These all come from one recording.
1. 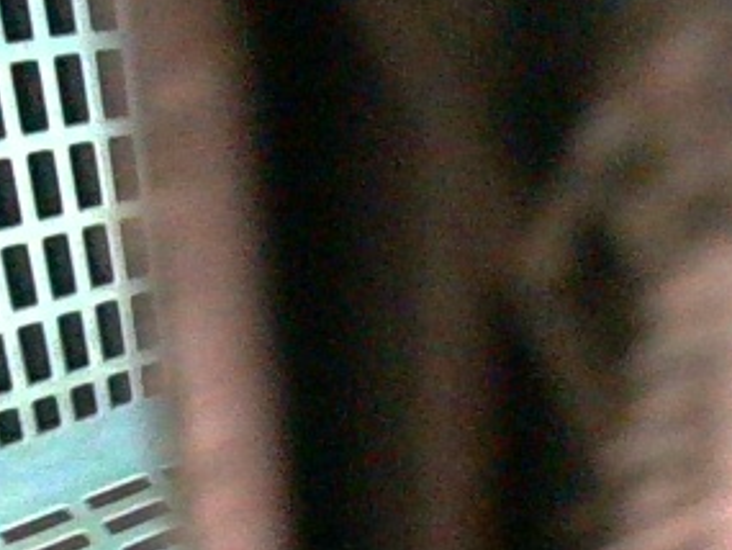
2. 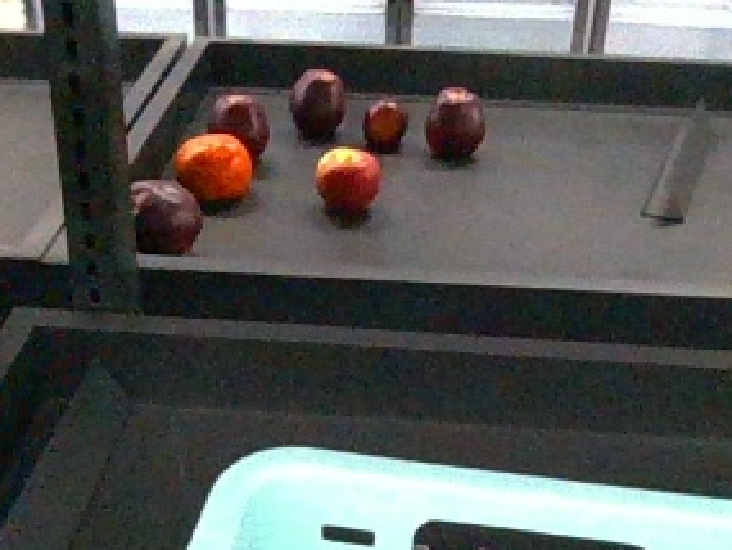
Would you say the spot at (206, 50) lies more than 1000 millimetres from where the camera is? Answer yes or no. Yes
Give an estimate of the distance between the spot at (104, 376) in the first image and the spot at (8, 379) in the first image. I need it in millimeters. Approximately 33 millimetres.
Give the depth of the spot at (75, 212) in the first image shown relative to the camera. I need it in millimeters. 327 millimetres, roughly.
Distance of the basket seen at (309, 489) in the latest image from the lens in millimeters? Depth: 467 millimetres.
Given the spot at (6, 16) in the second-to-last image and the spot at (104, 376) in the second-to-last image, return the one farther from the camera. The spot at (104, 376) in the second-to-last image is more distant.
